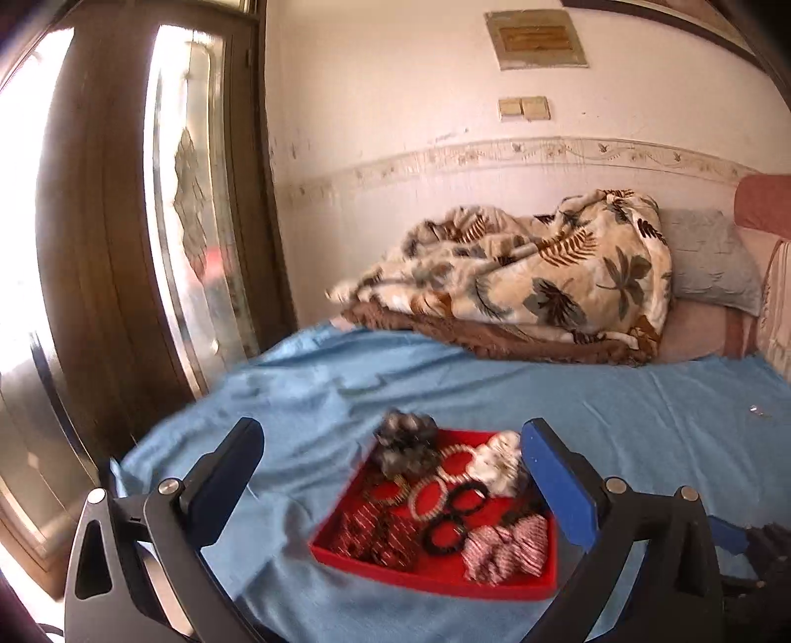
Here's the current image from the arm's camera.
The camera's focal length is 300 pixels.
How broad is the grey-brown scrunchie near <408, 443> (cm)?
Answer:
8.0cm.
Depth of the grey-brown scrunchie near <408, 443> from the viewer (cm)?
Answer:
38.0cm.
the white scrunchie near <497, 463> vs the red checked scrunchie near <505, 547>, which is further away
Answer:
The white scrunchie.
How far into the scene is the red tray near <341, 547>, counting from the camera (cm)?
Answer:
23.9cm.
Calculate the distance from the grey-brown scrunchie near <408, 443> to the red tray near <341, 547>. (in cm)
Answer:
17.0cm.
